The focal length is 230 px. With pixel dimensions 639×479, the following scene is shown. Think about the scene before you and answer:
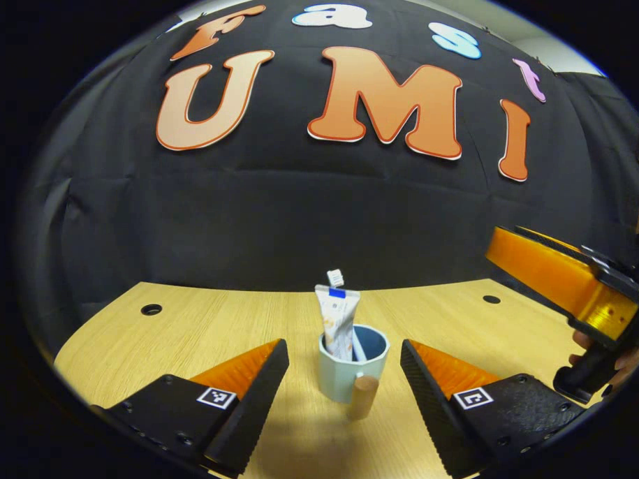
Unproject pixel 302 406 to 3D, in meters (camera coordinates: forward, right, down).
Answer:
(0.217, -0.030, 0.248)

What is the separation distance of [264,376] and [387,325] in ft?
1.27

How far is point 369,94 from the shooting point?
0.39m

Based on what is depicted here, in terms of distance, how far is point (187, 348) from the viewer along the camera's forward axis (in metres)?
0.30

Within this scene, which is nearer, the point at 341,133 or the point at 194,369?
the point at 194,369

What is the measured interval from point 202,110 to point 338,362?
1.976ft

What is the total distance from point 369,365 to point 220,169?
49.3 cm

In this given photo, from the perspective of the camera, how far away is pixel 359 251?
1.746 ft

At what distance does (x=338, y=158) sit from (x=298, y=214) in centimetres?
16.4

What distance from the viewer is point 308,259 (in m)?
0.53

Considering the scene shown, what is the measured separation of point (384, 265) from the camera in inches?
21.73

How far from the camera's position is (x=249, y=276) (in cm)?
54.2

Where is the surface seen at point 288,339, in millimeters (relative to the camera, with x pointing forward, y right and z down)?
(372, -62, 208)

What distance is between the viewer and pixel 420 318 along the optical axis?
437 mm

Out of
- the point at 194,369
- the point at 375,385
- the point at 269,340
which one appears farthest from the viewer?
the point at 269,340

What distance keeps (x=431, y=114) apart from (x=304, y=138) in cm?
31.2

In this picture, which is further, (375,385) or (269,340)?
(269,340)

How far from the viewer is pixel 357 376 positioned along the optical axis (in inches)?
7.47

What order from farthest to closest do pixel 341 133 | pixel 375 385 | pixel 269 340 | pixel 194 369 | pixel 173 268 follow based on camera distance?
pixel 173 268, pixel 341 133, pixel 269 340, pixel 194 369, pixel 375 385

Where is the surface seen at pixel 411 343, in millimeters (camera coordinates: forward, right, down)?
(125, 60, 79)

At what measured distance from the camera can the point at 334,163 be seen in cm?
45.4

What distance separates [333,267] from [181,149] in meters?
0.51

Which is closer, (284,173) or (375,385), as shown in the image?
(375,385)
